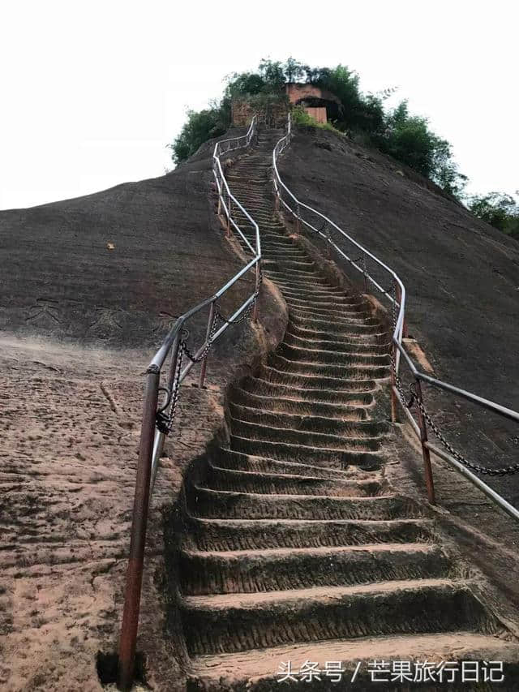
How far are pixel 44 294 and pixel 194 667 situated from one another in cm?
428

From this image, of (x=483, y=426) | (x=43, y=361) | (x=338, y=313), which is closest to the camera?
(x=43, y=361)

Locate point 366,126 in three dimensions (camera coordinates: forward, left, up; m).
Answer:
(25.48, -5.45, 11.18)

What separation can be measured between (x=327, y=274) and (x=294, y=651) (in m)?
6.65

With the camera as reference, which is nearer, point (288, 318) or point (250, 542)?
point (250, 542)

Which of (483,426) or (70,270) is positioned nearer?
(483,426)

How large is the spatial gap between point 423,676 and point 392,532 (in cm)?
109

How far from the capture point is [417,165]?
78.5 ft

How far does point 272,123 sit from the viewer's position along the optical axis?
22.6m

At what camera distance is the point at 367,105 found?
25.7 metres

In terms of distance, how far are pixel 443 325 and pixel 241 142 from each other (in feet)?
48.3

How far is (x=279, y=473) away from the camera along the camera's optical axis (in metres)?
3.52

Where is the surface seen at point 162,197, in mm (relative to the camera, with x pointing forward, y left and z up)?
(9602, 1864, 2855)

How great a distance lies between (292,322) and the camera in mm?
6297

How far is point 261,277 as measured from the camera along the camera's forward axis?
20.2ft

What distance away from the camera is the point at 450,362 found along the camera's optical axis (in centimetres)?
576

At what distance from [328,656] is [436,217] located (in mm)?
12311

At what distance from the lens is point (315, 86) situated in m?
25.3

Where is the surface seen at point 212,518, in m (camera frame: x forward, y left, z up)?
(2.83, 0.26, -0.98)

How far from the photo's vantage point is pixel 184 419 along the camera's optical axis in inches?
135

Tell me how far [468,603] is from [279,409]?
7.83 feet

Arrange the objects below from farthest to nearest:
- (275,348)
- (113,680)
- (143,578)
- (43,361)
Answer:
(275,348) → (43,361) → (143,578) → (113,680)

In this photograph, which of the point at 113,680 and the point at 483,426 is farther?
the point at 483,426
